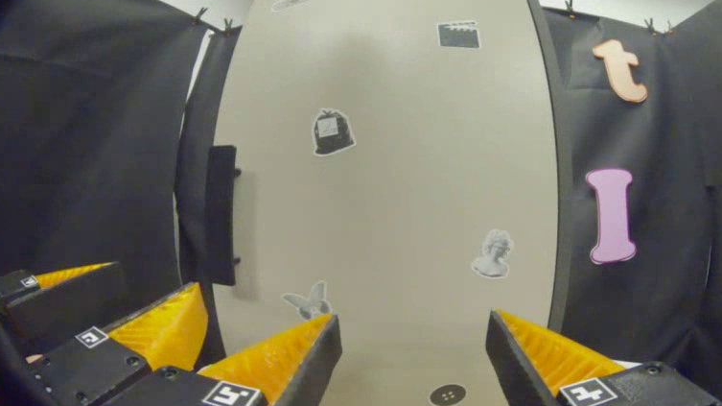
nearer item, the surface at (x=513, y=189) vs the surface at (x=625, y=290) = the surface at (x=513, y=189)
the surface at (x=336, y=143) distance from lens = 251 mm
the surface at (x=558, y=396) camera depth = 60 mm
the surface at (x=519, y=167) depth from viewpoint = 211 mm
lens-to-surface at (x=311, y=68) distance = 264 mm
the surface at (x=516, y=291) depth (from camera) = 206 mm
